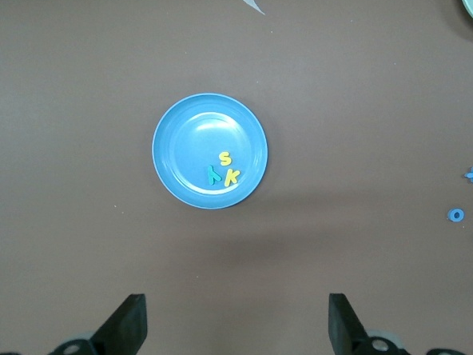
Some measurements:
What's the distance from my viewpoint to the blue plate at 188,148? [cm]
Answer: The camera is 54.4 cm from the blue plate at 188,148.
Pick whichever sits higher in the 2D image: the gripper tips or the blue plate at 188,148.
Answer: The blue plate at 188,148 is higher in the 2D image.
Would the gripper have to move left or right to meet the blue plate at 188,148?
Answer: Left, I think.
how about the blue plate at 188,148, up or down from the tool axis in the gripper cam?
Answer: It has to go up to point at the blue plate at 188,148.
